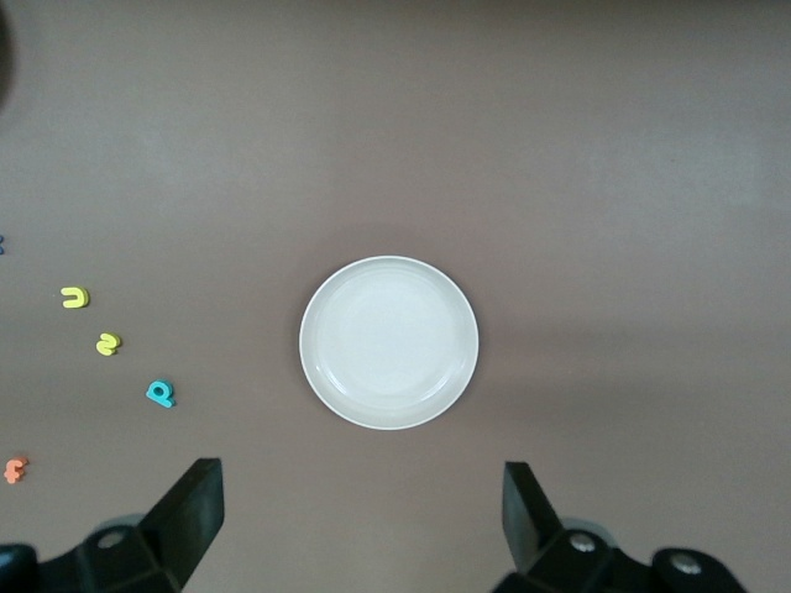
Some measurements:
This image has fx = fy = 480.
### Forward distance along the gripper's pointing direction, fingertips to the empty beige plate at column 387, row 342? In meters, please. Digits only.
0.383

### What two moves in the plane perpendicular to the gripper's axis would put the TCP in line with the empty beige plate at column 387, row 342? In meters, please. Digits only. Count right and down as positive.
0.002, 0.036

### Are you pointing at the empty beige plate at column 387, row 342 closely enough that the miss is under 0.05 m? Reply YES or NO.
YES

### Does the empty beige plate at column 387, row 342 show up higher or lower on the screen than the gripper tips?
higher

